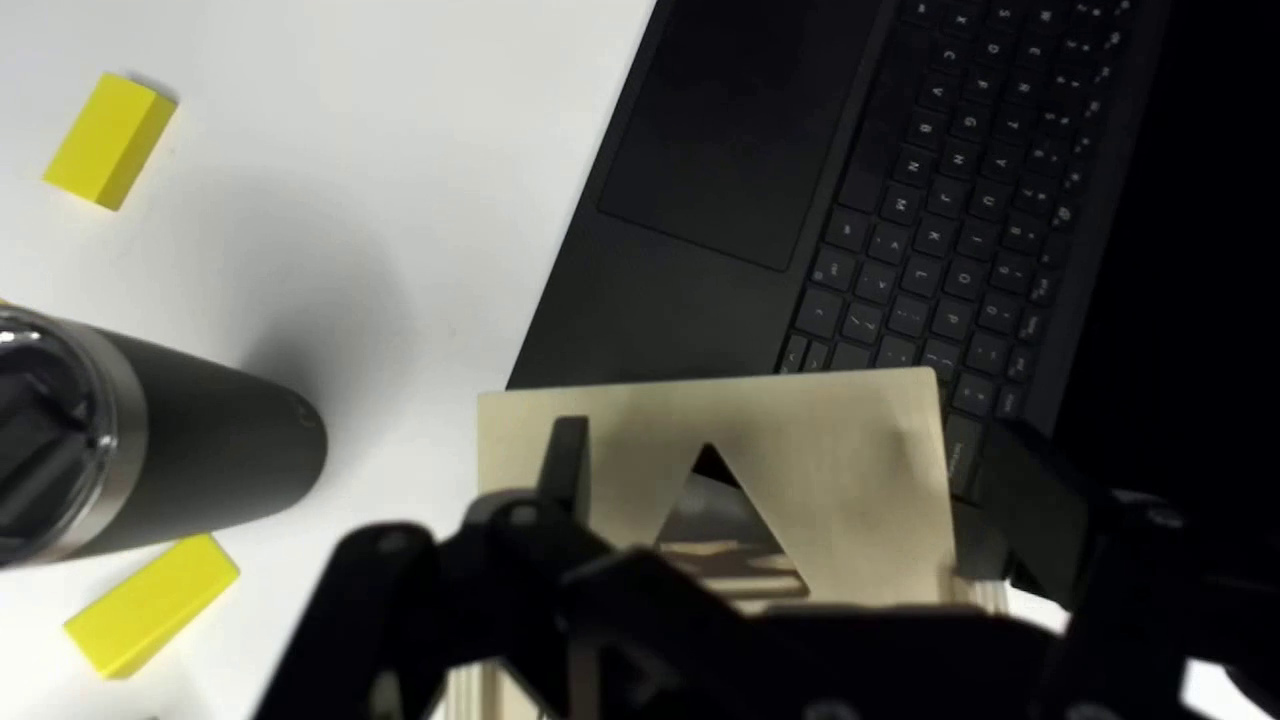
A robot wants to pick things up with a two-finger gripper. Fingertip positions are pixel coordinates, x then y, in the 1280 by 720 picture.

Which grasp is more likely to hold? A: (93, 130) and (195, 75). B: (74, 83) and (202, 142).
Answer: B

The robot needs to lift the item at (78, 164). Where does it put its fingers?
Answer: [[80, 231], [163, 66]]

